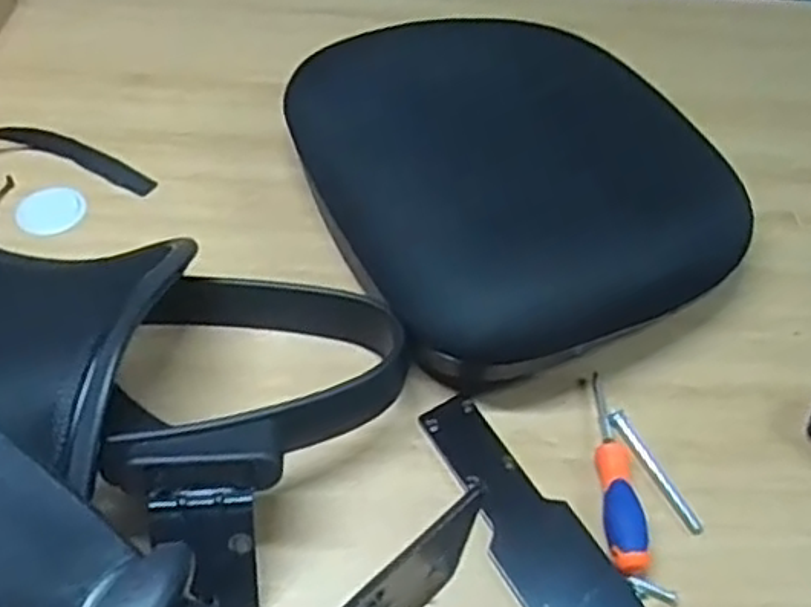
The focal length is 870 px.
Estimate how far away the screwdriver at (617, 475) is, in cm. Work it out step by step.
Edges: (593, 374), (638, 576)
Physical size across the line of sight ≈ 17.0 cm
Apparent size = √((638 − 593)² + (576 − 374)²) = 207 px
Depth = focal length × physical size / apparent size = 870 × 17.0 / 207 = 71.4 cm
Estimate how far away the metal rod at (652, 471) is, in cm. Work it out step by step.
Edges: (613, 410), (700, 534)
Physical size across the line of sight ≈ 12.8 cm
Apparent size = √((700 − 613)² + (534 − 410)²) = 151 px
Depth = focal length × physical size / apparent size = 870 × 12.8 / 151 = 73.7 cm
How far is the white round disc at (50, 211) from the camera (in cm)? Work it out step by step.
Edges: (14, 220), (87, 202)
Physical size across the line of sight ≈ 7.7 cm
Apparent size = √((87 − 14)² + (220 − 202)²) = 75 px
Depth = focal length × physical size / apparent size = 870 × 7.7 / 75 = 89.3 cm
